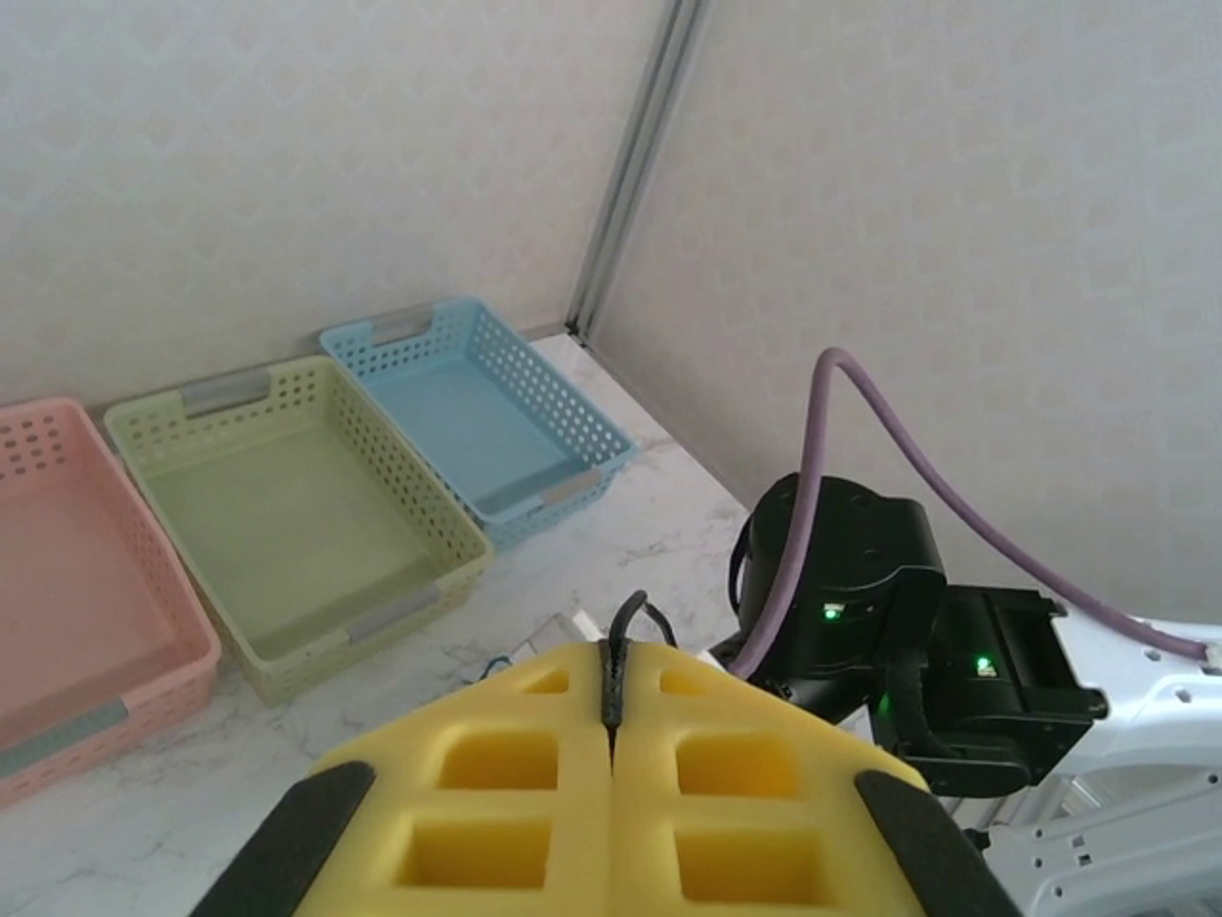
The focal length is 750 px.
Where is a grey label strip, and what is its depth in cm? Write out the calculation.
Position in the image: (392, 612)
Edge pixels: (347, 635), (438, 590)
Size in the image = √((438 − 347)² + (635 − 590)²) = 102 px
Actual size ≈ 7.7 cm
Distance from the camera = focal length × actual size / size in the image = 750 × 7.7 / 102 = 56.6 cm
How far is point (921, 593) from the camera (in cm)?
26.9
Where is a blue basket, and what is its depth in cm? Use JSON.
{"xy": [516, 440], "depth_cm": 86.2}
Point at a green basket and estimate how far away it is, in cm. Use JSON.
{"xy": [325, 545], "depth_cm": 68.8}
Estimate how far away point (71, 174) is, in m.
0.54
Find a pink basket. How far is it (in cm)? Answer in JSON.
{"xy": [107, 640], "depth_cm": 56.9}
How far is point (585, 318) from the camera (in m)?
1.08
